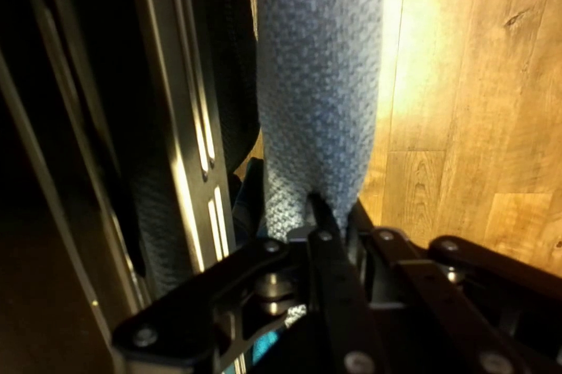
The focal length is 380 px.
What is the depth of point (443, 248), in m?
0.121
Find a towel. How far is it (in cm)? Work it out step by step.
Pixel: (319, 92)
Edges: (259, 119), (375, 119)
Size in the image = 375 − 259 = 116 px
Real size ≈ 4.7 cm
Distance = focal length × real size / size in the image = 380 × 4.7 / 116 = 15.4 cm
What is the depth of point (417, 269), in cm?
10.3
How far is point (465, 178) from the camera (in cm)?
107.9
